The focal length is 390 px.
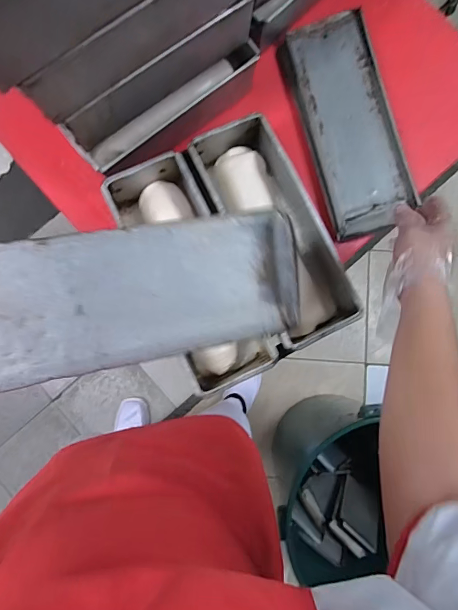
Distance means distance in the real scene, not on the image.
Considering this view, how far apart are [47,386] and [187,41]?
1163mm

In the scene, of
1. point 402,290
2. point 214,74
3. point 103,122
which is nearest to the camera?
point 402,290

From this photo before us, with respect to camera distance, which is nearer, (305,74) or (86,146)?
(86,146)

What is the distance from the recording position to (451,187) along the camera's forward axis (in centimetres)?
149.7

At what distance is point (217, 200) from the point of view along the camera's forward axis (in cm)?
58.7

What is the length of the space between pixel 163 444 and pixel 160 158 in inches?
16.78

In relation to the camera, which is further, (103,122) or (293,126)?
(293,126)

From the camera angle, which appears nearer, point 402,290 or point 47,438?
point 402,290

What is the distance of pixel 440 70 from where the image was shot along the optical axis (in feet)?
2.49

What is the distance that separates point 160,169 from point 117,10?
0.25m

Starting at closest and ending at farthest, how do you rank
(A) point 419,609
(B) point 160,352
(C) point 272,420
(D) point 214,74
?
(A) point 419,609, (B) point 160,352, (D) point 214,74, (C) point 272,420

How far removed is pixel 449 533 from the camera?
0.27 metres

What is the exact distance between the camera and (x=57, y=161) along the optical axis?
0.68 metres

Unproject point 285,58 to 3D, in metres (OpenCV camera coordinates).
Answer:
(0.102, -0.447, 0.712)

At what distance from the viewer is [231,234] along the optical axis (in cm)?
40.5

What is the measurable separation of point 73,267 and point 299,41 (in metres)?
0.63

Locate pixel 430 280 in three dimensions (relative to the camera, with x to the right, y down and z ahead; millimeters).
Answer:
(218, -26, 427)

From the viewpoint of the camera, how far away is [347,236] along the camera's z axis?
677mm

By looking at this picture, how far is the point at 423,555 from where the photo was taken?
26.7cm

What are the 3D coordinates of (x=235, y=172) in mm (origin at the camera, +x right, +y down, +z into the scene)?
(11, -219, 650)

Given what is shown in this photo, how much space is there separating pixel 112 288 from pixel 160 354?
0.08 meters

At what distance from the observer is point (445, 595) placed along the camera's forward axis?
23.1 centimetres

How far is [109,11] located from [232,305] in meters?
0.32
